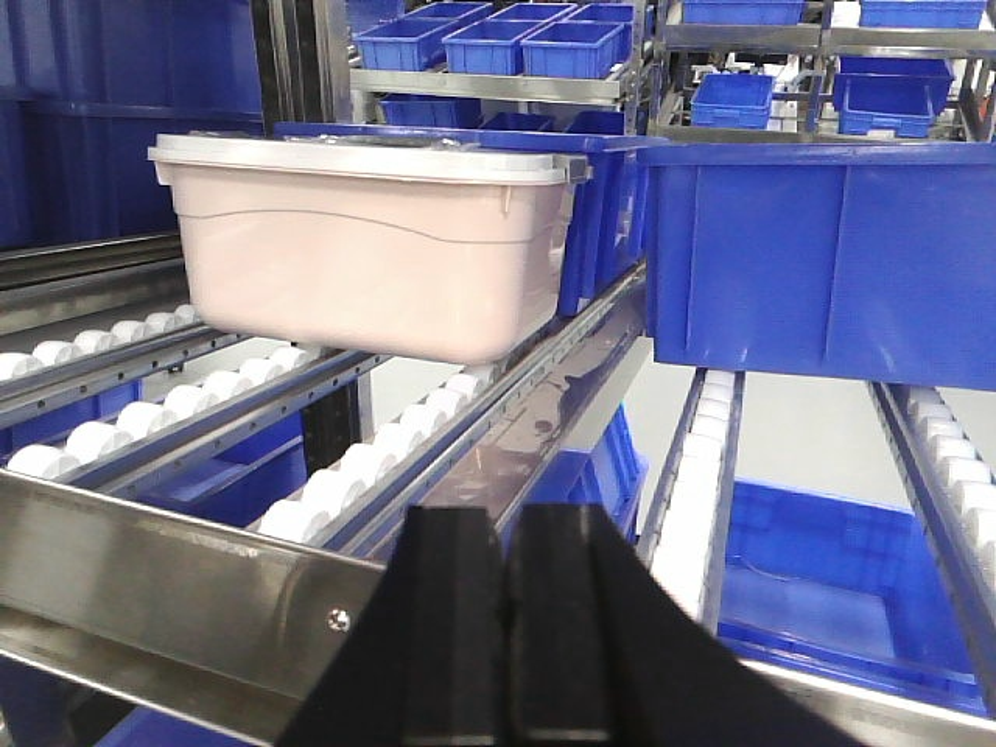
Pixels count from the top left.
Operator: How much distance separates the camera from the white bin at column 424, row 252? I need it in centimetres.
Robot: I'd estimate 53.0 cm.
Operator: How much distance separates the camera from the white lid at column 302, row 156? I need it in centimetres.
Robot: I'd estimate 52.3 cm.
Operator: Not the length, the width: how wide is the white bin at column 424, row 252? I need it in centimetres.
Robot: Around 14.9 cm across.
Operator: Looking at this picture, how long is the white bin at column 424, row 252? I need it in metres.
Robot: Probably 0.291 m.
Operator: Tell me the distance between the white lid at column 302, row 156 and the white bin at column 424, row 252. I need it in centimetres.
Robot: Around 10.3 cm.
